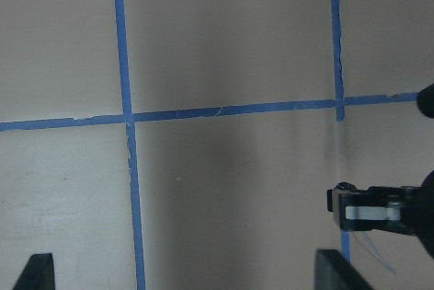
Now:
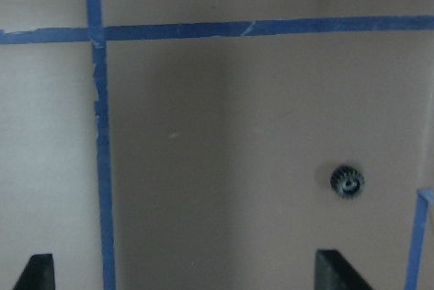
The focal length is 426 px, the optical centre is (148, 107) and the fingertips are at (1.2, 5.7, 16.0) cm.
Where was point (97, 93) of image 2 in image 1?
[129, 153]
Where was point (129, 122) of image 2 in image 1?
[150, 172]
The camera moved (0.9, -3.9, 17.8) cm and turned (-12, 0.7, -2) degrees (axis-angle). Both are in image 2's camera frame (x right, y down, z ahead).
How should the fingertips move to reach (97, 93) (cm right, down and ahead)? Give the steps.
Same point in image 1: (129, 153)
Lens distortion: small
With the camera's turn undone = (129, 153) rotated by (12, -0.7, 2) degrees = (124, 63)
Disparity in y = 63 - 93 = -30 px
Pixels from centre = 63 - 107 = -44 px
Depth = (focal length * move down - pixels from centre * move ahead) / disparity = (426 * (-3.9) - (-44) * 17.8) / (-30) = (-1661.4 - (-783.2)) / (-30) = -878.2 / (-30) = 29.3 cm
Right of the camera = (x - centre x) * depth / focal length = (97 - 148) * 29.3 / 426 = -3.5 cm
Down from the camera = (y - centre y) * depth / focal length = (93 - 107) * 29.3 / 426 = -1.0 cm
Offset = (right, down, depth) - fingertips = (-3.5, -1.0, 29.3) - (1.2, 5.7, 16.0) = (-4.7, -6.7, 13.3) cm
Between the fingers? no
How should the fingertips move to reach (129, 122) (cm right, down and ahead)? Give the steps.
Same point in image 1: (150, 172)
Lens distortion: small
With the camera's turn undone = (150, 172) rotated by (12, -0.7, 2) degrees = (144, 82)
Disparity in y = 82 - 122 = -40 px
Pixels from centre = 82 - 107 = -25 px
Depth = (focal length * move down - pixels from centre * move ahead) / disparity = (426 * (-3.9) - (-25) * 17.8) / (-40) = (-1661.4 - (-445)) / (-40) = -1216.4 / (-40) = 30.4 cm
Right of the camera = (x - centre x) * depth / focal length = (129 - 148) * 30.4 / 426 = -1.4 cm
Down from the camera = (y - centre y) * depth / focal length = (122 - 107) * 30.4 / 426 = 1.1 cm
Offset = (right, down, depth) - fingertips = (-1.4, 1.1, 30.4) - (1.2, 5.7, 16.0) = (-2.6, -4.6, 14.4) cm
Between the fingers? no
